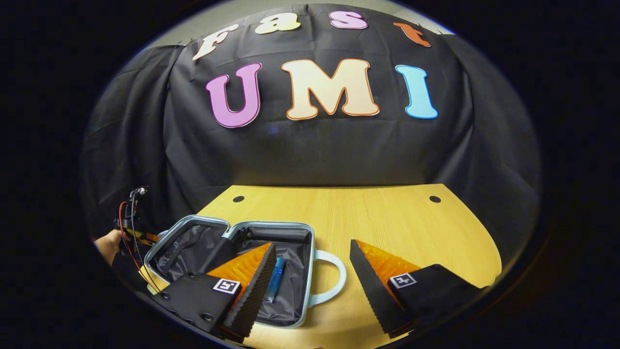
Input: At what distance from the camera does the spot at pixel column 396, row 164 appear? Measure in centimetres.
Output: approx. 63.9 centimetres
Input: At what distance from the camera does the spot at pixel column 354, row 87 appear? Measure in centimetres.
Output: approx. 51.8 centimetres
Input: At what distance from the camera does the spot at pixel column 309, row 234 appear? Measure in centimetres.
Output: approx. 35.9 centimetres
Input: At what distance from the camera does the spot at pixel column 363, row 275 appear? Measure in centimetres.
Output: approx. 9.7 centimetres
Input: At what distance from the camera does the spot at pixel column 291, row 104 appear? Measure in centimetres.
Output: approx. 55.1 centimetres
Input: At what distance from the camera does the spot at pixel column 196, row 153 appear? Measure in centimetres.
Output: approx. 65.1 centimetres
